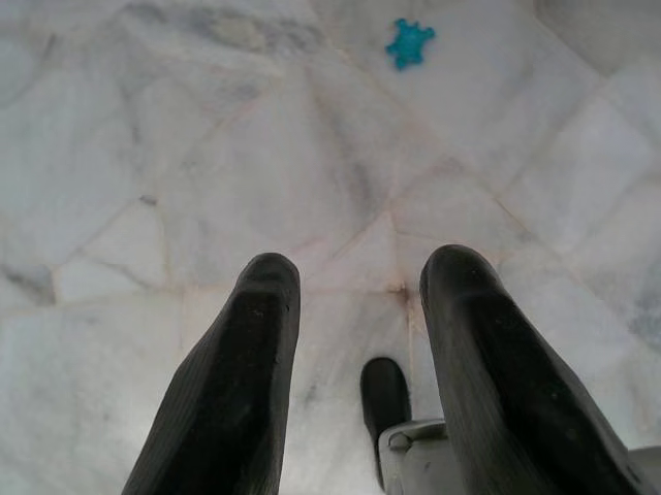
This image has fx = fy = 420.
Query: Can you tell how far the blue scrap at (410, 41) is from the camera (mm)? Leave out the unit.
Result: 739
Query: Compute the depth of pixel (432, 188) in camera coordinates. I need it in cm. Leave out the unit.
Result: 70
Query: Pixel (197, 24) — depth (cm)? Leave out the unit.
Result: 79
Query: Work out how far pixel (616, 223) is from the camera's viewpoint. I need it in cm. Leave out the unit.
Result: 68
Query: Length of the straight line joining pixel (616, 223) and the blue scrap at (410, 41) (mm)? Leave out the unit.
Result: 465
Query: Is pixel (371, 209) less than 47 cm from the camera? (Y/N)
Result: N.
